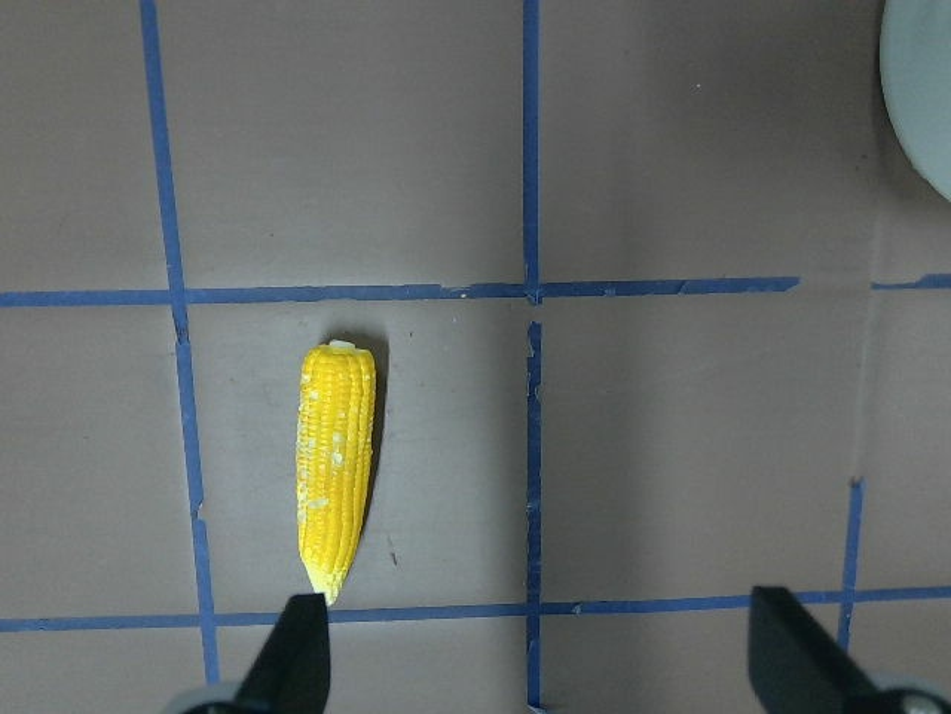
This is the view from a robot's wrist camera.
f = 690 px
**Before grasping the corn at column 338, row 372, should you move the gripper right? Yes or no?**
No

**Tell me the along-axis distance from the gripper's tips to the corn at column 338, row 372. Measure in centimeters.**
27.2 centimeters

